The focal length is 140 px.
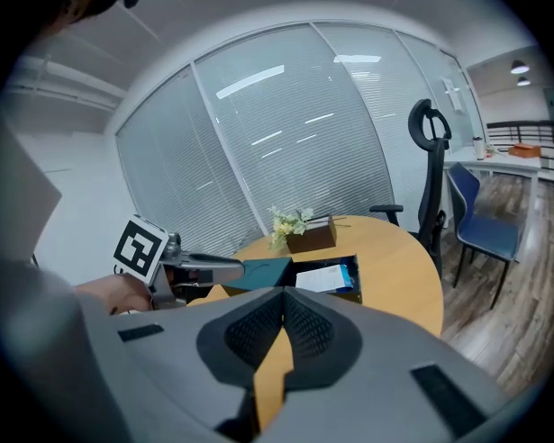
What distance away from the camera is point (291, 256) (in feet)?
1.89

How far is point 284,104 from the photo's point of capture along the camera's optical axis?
0.77m

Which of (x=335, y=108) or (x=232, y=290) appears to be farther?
(x=335, y=108)

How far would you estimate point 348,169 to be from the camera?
0.87 m

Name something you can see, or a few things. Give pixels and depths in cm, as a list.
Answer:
- open box [348,261]: 35.1 cm
- bandage box [323,277]: 34.3 cm

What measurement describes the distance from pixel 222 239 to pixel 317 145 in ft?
3.32

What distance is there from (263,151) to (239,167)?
20.1cm

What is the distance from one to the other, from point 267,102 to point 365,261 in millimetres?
1097

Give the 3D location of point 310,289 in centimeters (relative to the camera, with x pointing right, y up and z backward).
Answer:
(8.5, -17.7, -32.5)

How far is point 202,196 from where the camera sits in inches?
38.11

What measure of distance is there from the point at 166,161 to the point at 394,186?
186.5cm

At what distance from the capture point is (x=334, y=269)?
13.91 inches

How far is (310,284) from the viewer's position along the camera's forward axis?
33.9 cm

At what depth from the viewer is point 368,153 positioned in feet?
2.70

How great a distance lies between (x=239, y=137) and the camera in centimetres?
84.7

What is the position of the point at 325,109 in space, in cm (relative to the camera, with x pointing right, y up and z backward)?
(33.6, 79.2, -76.0)

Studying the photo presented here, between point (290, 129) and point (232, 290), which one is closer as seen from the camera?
point (232, 290)

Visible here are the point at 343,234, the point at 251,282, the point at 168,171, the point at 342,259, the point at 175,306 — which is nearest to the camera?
the point at 175,306
